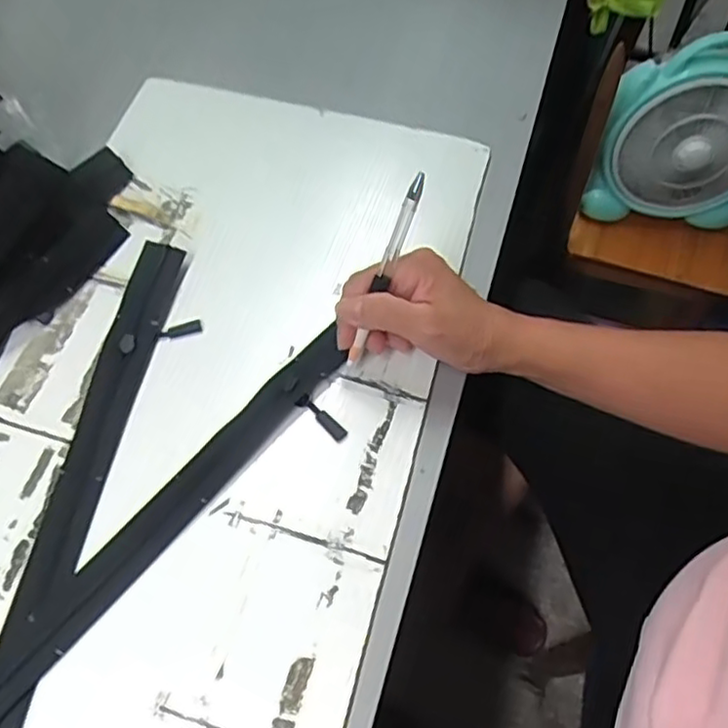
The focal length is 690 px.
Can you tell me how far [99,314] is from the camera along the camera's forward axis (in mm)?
499

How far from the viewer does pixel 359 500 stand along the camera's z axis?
0.44 m

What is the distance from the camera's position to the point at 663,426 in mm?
462

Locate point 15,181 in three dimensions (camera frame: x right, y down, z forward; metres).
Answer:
(-0.245, -0.128, 0.485)

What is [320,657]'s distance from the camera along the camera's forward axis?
0.40 m

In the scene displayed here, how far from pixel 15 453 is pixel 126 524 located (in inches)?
3.65

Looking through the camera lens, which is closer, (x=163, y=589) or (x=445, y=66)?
(x=163, y=589)

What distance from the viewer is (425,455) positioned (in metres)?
0.46

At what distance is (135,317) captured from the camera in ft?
1.60

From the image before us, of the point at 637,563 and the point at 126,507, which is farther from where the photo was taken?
the point at 637,563

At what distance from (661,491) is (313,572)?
0.27 meters

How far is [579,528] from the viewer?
57.7 centimetres

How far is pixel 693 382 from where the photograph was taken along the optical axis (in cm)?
44.5

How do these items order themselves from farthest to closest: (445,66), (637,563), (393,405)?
(445,66) > (637,563) > (393,405)

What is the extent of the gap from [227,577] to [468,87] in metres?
0.70

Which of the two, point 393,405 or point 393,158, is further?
point 393,158

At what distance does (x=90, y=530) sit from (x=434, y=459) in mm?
223

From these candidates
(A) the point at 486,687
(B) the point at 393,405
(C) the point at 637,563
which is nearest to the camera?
(B) the point at 393,405

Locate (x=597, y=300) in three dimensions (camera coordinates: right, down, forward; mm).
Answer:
(344, -94, 1011)

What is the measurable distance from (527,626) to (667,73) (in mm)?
803

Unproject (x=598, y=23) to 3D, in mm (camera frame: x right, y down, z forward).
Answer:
(298, -431, 870)

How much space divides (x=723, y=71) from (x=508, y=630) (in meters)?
0.82

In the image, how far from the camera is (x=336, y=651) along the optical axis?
1.311 feet
